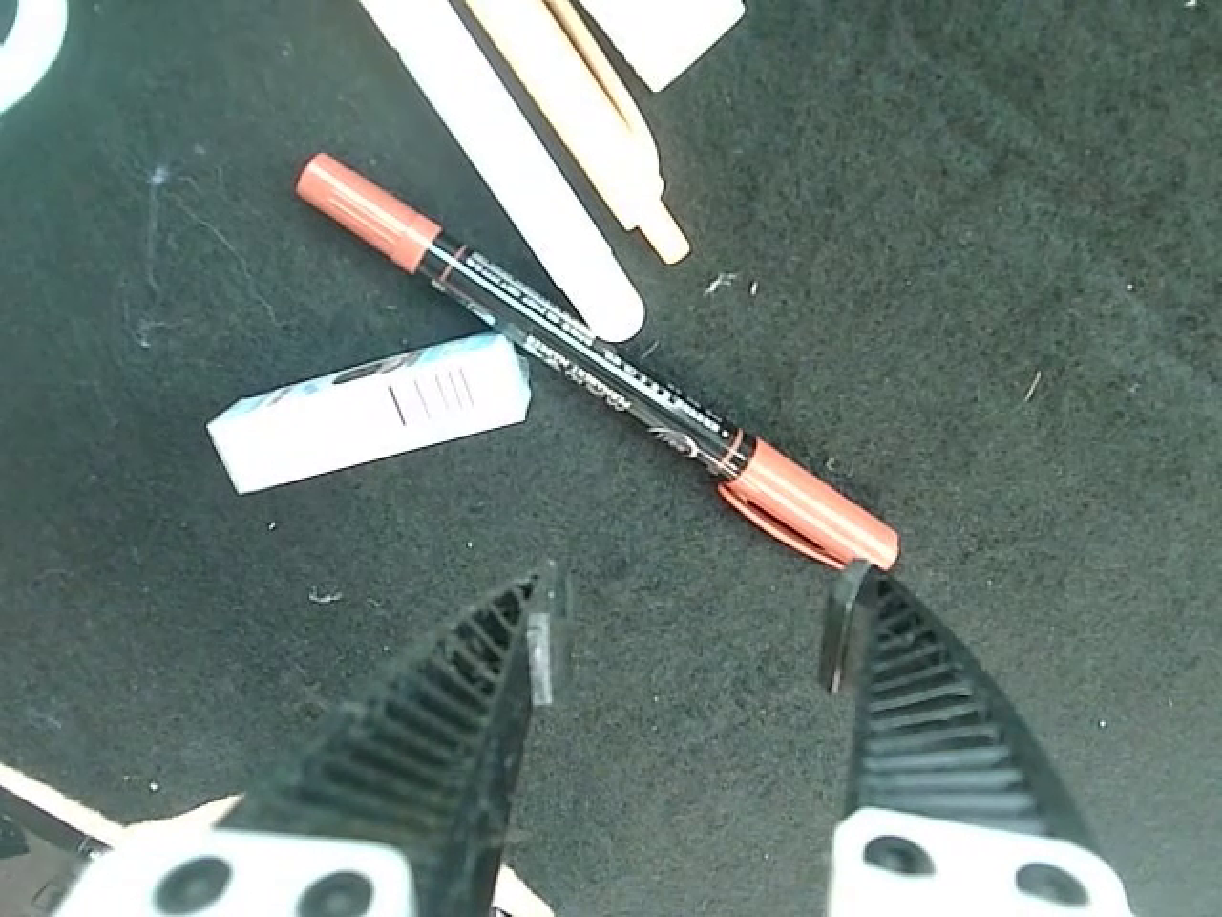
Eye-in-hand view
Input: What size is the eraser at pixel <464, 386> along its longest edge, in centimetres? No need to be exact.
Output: 7 cm.
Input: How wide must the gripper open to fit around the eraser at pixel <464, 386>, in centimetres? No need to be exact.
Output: 2 cm.
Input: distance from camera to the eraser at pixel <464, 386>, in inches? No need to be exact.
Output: 7 in.
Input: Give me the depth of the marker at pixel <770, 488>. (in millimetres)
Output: 191 mm.
